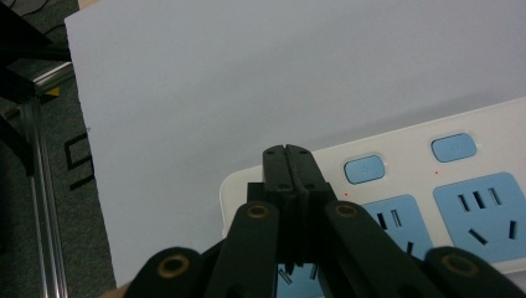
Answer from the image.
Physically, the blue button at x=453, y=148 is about 19 millimetres in length.
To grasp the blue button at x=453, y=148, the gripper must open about 10 millimetres.
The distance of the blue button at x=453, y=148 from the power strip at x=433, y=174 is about 16 millimetres.
